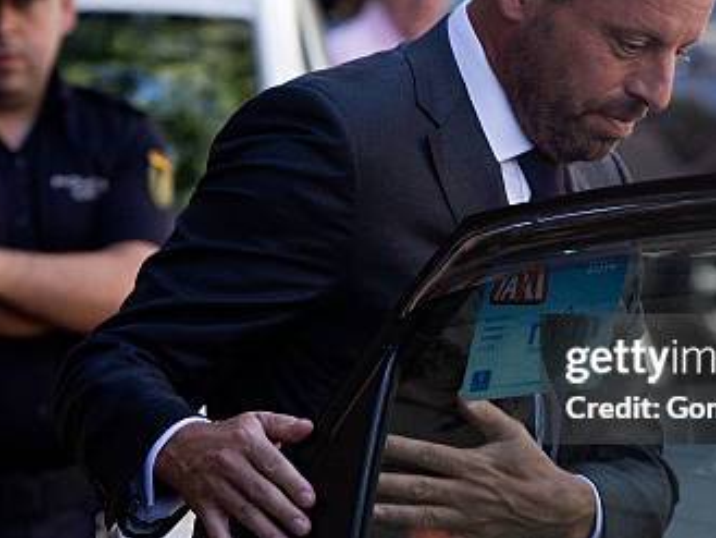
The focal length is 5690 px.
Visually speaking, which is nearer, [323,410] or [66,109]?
[323,410]

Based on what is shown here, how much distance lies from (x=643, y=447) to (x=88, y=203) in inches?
138

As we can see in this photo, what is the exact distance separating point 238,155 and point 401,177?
17 cm

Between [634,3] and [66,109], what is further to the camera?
[66,109]

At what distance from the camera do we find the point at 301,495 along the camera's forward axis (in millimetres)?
5455

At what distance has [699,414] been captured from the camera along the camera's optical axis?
17.1 ft

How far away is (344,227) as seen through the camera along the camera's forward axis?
18.4 feet

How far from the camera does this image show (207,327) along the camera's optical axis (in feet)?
18.6

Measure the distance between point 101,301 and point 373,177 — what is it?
2.68m

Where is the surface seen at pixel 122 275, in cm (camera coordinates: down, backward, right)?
(1, -841, -35)

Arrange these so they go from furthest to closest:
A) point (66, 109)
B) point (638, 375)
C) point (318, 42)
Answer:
point (318, 42) → point (66, 109) → point (638, 375)

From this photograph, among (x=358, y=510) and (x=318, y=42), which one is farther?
(x=318, y=42)

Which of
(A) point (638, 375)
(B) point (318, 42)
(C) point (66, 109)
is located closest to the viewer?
(A) point (638, 375)

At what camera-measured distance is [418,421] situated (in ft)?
17.7

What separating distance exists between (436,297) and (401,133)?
346 mm

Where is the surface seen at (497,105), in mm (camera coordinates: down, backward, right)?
(-168, -5848, 143)

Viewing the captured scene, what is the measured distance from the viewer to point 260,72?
1101 centimetres

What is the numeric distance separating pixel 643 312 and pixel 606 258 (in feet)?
0.21

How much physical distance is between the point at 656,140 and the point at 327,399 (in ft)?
51.6

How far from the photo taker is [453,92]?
583 centimetres

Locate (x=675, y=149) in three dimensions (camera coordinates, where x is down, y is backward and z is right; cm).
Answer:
(-45, -2155, 120)

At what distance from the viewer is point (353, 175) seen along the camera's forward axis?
5605 mm

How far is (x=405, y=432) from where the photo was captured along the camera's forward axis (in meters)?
5.42
